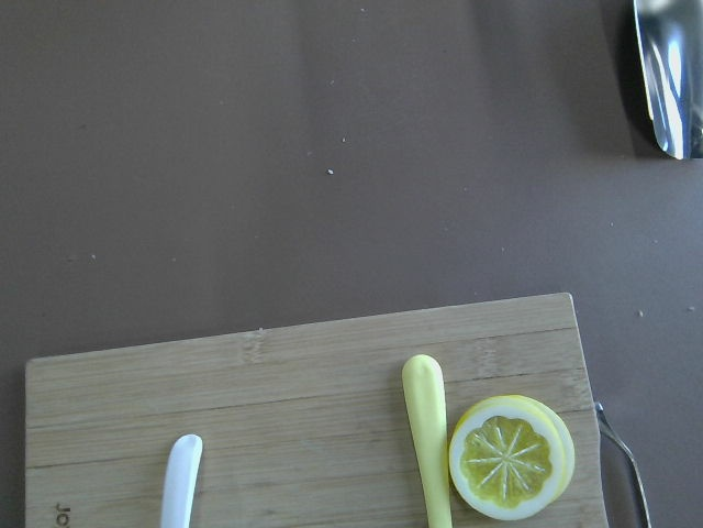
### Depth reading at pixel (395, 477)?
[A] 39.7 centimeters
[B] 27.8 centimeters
B

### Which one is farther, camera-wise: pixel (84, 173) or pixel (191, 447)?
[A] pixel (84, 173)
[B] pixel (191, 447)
A

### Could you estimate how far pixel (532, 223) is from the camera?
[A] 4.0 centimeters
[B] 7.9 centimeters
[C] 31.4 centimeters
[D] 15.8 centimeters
C

